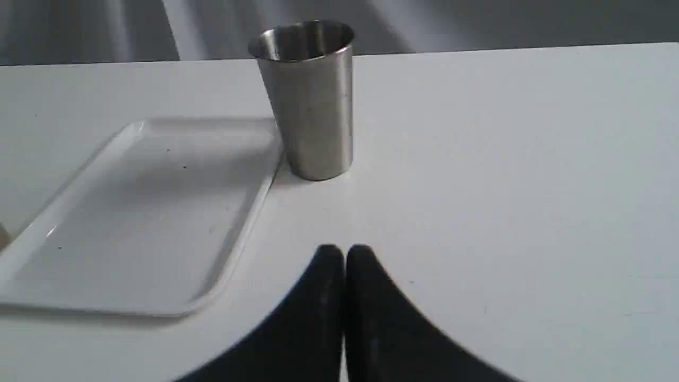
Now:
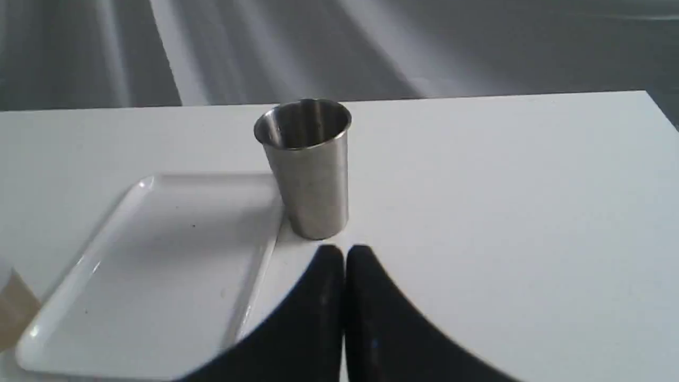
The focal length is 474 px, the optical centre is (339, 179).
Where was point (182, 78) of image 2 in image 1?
[183, 45]
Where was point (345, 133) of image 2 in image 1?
[349, 49]
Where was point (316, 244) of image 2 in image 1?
[316, 184]
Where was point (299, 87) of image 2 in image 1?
hidden
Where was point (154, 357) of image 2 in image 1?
[131, 292]
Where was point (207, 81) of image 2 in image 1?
[209, 49]
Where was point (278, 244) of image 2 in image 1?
[274, 184]
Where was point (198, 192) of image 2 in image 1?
[191, 136]
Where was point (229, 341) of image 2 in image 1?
[215, 274]
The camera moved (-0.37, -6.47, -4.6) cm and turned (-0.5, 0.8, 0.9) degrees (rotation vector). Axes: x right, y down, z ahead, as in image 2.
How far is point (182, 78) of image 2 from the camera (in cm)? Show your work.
In image 1: (183, 45)
Lens distortion: small
With the camera's turn undone = (183, 45) rotated by (0.5, -0.8, -0.9) degrees = (173, 42)
Shift in y = 42 - 78 = -36 px
Pixels from centre = 42 - 179 = -137 px
Depth = (focal length × move down - pixels from centre × move ahead) / shift = (474 × (-6.47) - (-137) × (-4.6)) / (-36) = (-3066.78 - 630.2) / (-36) = -3696.98 / (-36) = 102.7 cm
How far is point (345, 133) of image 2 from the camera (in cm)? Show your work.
In image 1: (349, 49)
Lens distortion: small
With the camera's turn undone = (349, 49) rotated by (0.5, -0.8, -0.9) degrees = (340, 44)
Shift in y = 44 - 133 = -89 px
Pixels from centre = 44 - 179 = -135 px
Depth = (focal length × move down - pixels from centre × move ahead) / shift = (474 × (-6.47) - (-135) × (-4.6)) / (-89) = (-3066.78 - 621) / (-89) = -3687.78 / (-89) = 41.4 cm
